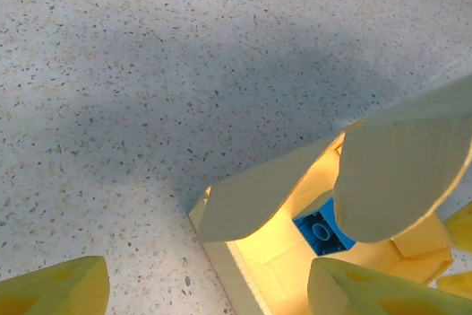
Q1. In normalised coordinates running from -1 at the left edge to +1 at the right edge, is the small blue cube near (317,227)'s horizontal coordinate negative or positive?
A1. positive

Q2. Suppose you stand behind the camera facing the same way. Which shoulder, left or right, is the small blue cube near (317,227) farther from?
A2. left

